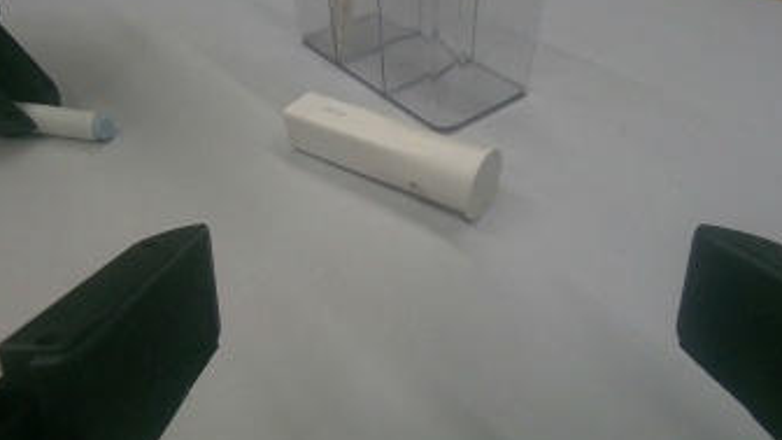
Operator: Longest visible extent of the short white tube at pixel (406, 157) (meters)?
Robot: Approximately 0.089 meters
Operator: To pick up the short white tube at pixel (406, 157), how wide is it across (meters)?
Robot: Approximately 0.023 meters
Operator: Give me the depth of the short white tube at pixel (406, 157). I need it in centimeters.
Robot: Approximately 18.2 centimeters
